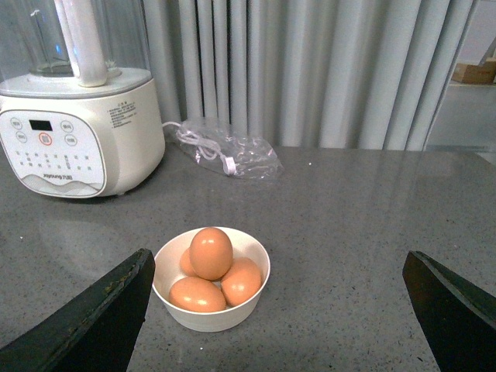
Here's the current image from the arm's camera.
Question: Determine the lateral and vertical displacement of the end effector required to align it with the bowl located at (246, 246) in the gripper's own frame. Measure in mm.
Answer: Move the gripper 10 mm to the left and 163 mm down.

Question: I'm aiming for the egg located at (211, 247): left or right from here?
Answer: Left for the egg located at (211, 247).

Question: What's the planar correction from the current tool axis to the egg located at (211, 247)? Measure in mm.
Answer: To line the gripper up with the egg located at (211, 247) in its own frame, it should move 44 mm to the left and 127 mm down.

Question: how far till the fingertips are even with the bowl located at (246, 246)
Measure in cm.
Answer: The bowl located at (246, 246): 19.8 cm.

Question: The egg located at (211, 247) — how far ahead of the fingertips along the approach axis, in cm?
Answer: Something like 15.4 cm.

